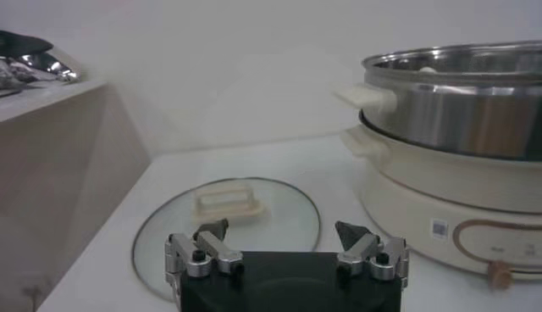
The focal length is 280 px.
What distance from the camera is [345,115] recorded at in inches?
27.93

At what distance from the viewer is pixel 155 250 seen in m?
0.387

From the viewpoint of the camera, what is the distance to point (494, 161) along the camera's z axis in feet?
0.787

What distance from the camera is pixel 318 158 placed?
1.976 feet

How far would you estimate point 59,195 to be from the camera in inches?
29.45

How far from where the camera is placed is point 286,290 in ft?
0.430

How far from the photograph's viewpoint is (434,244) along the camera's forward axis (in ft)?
1.029

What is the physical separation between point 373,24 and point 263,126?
344 mm

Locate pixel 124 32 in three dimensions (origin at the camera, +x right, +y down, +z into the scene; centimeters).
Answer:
(-31.8, -26.8, 59.6)

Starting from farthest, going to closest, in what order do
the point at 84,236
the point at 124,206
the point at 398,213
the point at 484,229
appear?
the point at 84,236
the point at 124,206
the point at 398,213
the point at 484,229

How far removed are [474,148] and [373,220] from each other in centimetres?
19.4

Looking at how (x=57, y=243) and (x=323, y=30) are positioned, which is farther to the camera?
(x=57, y=243)

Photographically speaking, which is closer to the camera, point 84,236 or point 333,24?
point 333,24

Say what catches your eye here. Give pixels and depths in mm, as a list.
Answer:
- steamer [457, 144]: 255 mm
- lid [275, 225]: 417 mm

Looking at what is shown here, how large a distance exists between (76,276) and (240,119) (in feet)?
1.489

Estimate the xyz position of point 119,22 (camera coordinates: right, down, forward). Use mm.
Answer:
(-324, -285, 587)

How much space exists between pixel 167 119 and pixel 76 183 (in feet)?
1.037

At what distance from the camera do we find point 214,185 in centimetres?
53.6
